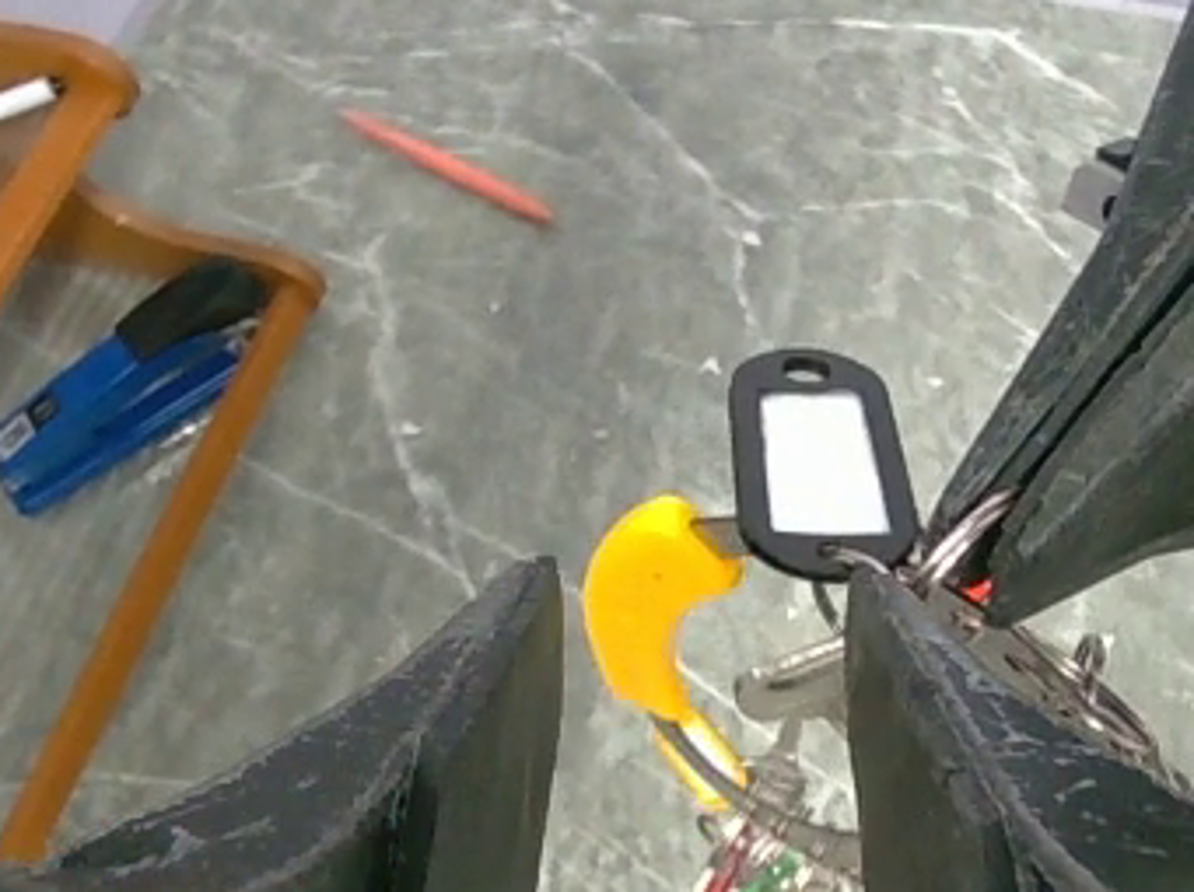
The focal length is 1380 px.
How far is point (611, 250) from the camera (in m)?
0.701
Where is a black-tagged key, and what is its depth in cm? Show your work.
Location: (824, 487)
Edges: (733, 470), (901, 458)
Span in the image = sqrt((901 - 733)**2 + (470 - 458)**2) = 168 px
Real span ~ 2.1 cm
Depth = focal length * real span / span in the image = 1380 * 2.1 / 168 = 17.2 cm
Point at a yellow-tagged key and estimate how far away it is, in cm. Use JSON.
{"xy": [667, 557], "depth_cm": 18.3}
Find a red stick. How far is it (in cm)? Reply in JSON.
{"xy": [379, 131], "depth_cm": 74.3}
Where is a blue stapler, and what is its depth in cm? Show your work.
Location: (162, 369)
Edges: (3, 491), (263, 283)
Span in the image = sqrt((263 - 3)**2 + (491 - 283)**2) = 333 px
Real span ~ 15.0 cm
Depth = focal length * real span / span in the image = 1380 * 15.0 / 333 = 62.2 cm
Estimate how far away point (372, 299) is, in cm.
69.5
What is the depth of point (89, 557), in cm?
63.5
